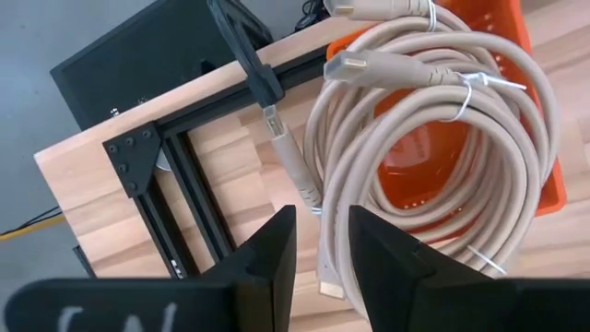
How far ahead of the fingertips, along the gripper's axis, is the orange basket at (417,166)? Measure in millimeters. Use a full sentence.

Along the tool axis, the orange basket at (417,166) sits beyond the tool tip by 151 millimeters.

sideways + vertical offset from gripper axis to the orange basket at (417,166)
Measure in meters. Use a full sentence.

Aligning the claw with the orange basket at (417,166) in the gripper's frame takes 0.095 meters right and 0.032 meters down.

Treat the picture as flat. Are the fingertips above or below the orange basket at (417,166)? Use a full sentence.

In the picture, the fingertips are below the orange basket at (417,166).

